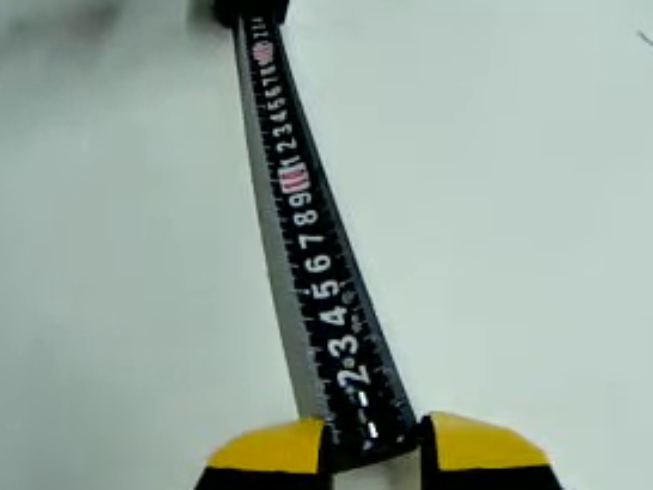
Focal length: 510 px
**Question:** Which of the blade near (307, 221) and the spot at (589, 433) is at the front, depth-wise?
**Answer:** The spot at (589, 433).

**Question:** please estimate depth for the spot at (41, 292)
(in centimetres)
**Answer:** Approximately 16.2 centimetres.

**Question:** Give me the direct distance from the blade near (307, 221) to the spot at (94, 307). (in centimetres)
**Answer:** Approximately 8.0 centimetres.

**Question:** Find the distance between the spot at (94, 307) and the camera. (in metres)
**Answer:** Approximately 0.160 metres.

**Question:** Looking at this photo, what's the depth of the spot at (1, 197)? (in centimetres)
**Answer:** Approximately 19.0 centimetres.

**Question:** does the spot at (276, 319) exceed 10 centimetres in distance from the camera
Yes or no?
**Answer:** Yes.

